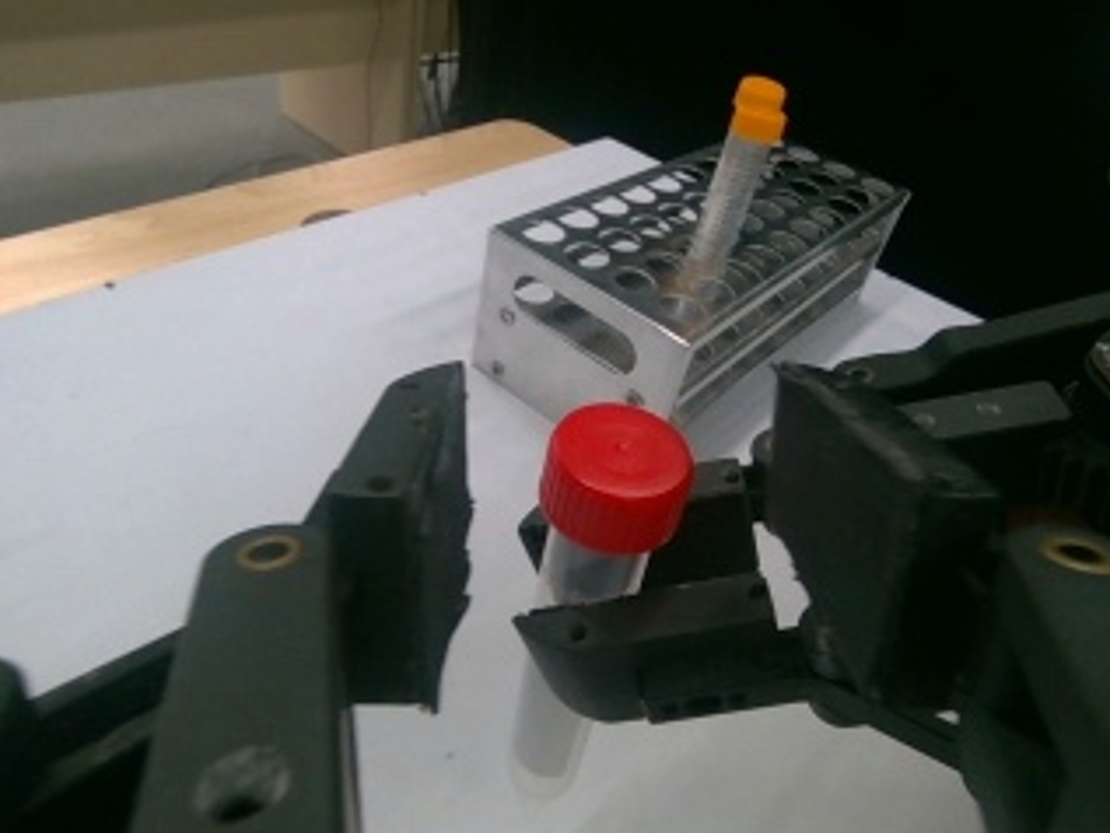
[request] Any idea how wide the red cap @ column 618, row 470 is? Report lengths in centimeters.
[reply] The width across the red cap @ column 618, row 470 works out to 1.9 cm.
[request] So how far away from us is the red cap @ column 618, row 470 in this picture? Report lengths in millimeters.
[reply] The depth of the red cap @ column 618, row 470 is 105 mm.
